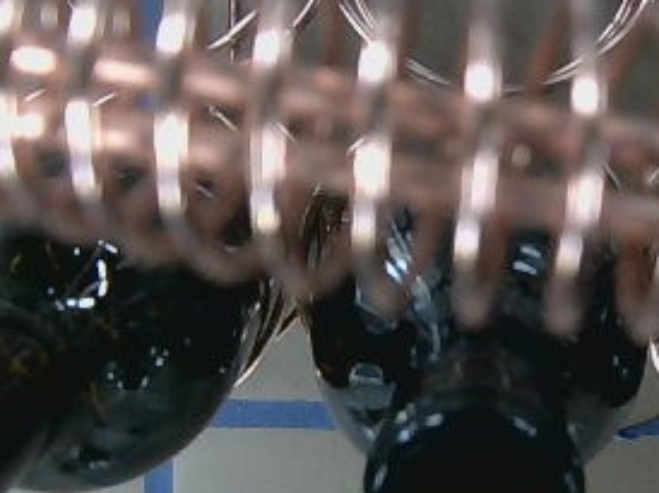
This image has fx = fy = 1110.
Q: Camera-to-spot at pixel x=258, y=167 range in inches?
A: The camera is separated from the spot at pixel x=258, y=167 by 5.3 in.
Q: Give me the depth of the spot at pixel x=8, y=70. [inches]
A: The z-distance from the camera to the spot at pixel x=8, y=70 is 5.7 in.
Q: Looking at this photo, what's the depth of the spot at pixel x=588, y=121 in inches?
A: Looking through the camera, the spot at pixel x=588, y=121 is about 5.0 in away.
